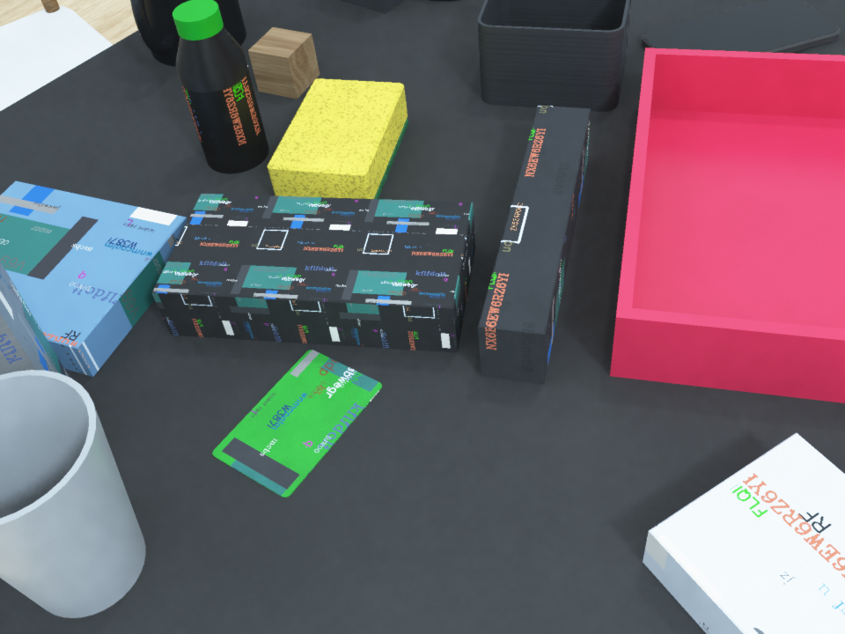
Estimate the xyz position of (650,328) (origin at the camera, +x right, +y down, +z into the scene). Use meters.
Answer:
(0.117, 0.006, 0.457)

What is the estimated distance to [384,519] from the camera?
0.44 m

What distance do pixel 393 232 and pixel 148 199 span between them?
0.689ft

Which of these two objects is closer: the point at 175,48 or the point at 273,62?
the point at 273,62

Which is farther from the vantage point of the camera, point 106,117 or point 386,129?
point 106,117

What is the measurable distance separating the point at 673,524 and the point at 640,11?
0.51 m

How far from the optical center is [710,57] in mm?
612

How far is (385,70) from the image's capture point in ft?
2.38

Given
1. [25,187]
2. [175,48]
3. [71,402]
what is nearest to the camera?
[71,402]

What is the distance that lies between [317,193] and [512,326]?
19.9cm

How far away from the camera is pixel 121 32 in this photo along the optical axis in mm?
2613

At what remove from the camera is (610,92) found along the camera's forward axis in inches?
25.48

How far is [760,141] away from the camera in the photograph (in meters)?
0.61

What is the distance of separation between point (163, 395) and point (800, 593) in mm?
344

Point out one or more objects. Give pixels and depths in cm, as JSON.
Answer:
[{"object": "box", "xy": [321, 271], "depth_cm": 51.3}, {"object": "cup", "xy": [77, 519], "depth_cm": 36.8}]

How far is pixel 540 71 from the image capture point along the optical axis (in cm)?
64.7

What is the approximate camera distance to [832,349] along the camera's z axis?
0.44 m

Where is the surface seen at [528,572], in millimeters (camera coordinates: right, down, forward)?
(50, 120, 418)
